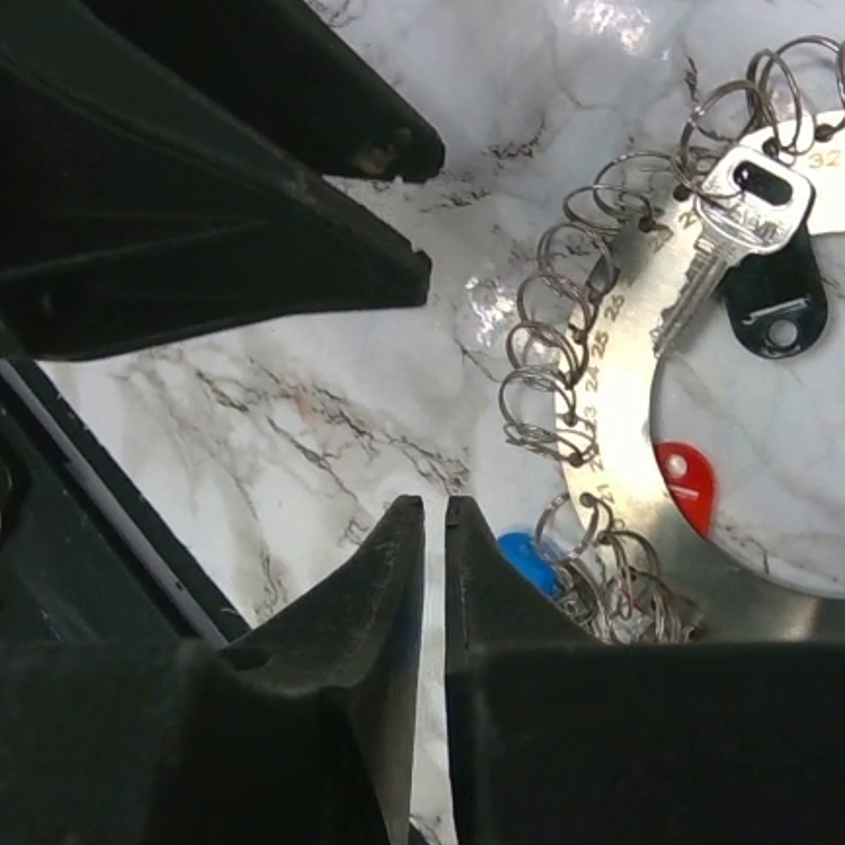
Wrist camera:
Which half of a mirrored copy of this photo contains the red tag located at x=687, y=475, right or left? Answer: left
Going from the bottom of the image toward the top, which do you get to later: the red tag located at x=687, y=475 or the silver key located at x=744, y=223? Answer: the silver key
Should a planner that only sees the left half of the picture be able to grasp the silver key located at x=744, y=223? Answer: no
